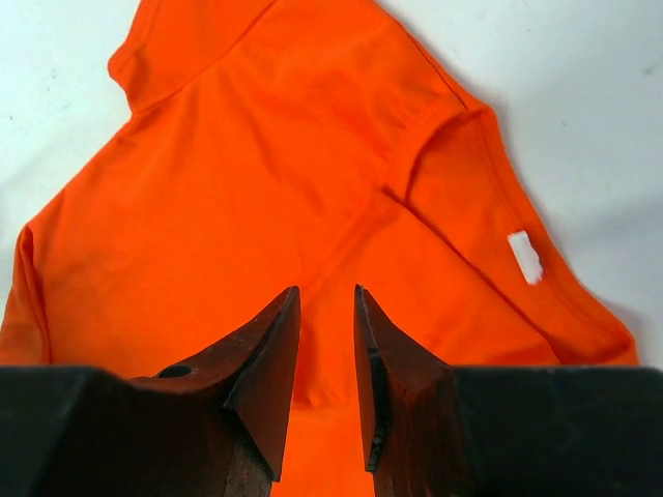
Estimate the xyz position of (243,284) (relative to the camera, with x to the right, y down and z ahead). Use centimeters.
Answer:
(-7.0, 2.8, 29.8)

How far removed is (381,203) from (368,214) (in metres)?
0.011

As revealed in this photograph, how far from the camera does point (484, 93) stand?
21.6cm

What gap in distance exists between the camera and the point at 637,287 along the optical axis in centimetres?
19.7

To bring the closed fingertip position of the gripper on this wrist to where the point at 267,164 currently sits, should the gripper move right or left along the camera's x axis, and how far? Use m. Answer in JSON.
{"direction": "left", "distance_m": 0.044}

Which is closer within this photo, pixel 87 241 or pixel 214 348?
pixel 214 348

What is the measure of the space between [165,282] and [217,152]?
117 millimetres

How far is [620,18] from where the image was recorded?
187 mm

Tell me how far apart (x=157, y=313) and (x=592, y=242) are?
315mm

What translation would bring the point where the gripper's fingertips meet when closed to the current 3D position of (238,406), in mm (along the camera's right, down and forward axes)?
(-11, 8, -83)

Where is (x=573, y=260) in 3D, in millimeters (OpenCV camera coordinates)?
(120, 7, 208)

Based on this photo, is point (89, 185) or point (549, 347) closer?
point (549, 347)

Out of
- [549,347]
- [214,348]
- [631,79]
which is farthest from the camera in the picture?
[549,347]

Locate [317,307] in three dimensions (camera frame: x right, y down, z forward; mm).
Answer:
(-15, 40, 271)

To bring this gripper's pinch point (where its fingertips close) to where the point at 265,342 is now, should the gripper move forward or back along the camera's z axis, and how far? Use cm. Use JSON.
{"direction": "back", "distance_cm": 5.6}

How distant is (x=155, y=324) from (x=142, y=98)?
184 millimetres

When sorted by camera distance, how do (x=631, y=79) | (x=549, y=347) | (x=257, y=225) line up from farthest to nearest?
(x=257, y=225) > (x=549, y=347) > (x=631, y=79)

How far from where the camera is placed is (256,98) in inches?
10.79

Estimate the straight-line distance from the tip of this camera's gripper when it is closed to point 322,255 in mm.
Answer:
118

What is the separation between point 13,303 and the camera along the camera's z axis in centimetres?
42.7

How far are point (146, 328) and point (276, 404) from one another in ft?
0.946

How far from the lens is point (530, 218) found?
0.212 meters

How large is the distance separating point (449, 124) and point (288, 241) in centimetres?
12.6

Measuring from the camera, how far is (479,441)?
3.0 cm

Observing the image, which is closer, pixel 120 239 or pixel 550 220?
pixel 550 220

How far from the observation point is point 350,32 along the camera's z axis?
23.7 centimetres

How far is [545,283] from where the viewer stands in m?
0.212
